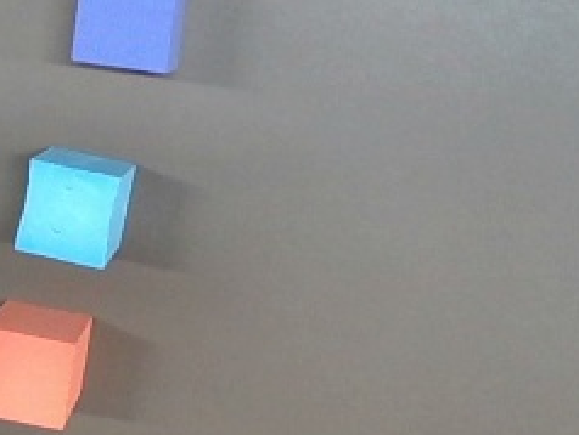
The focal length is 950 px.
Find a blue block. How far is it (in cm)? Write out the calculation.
Pixel: (81, 193)
Endpoints: (63, 261), (86, 154)
Apparent span = √((86 - 63)² + (261 - 154)²) = 109 px
Real span ≈ 7.1 cm
Distance = focal length · real span / apparent span = 950 · 7.1 / 109 = 61.9 cm
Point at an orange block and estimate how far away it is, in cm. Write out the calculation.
Pixel: (32, 346)
Endpoints: (21, 420), (41, 308)
Apparent span = √((41 - 21)² + (420 - 308)²) = 114 px
Real span ≈ 7.6 cm
Distance = focal length · real span / apparent span = 950 · 7.6 / 114 = 63.3 cm
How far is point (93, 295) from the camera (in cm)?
66.2
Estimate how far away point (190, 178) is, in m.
0.646
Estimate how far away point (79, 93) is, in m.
0.643
